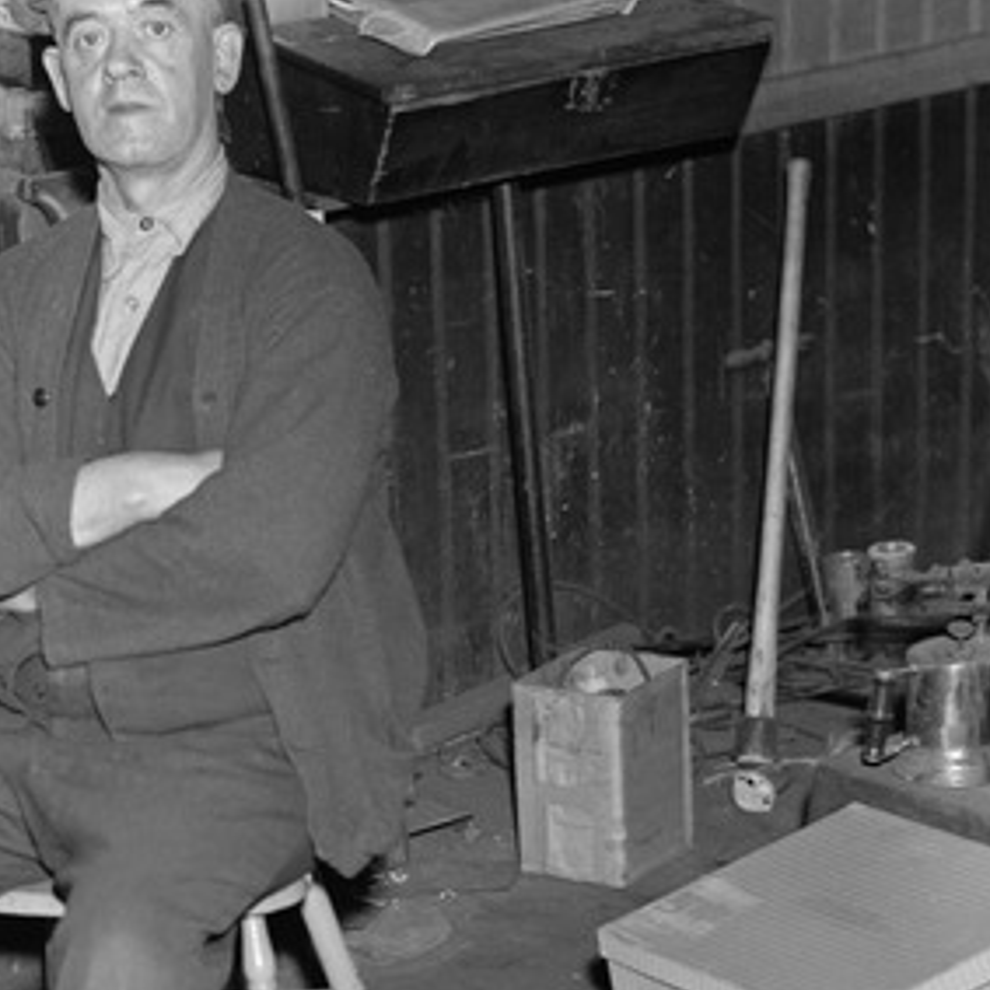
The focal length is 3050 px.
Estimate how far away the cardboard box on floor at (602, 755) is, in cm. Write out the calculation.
Opposite edges: (606, 649), (606, 891)
Physical span ≈ 39.3 cm
Span in the image = 891 - 649 = 242 px
Distance = focal length * physical span / span in the image = 3050 * 39.3 / 242 = 495.3 cm
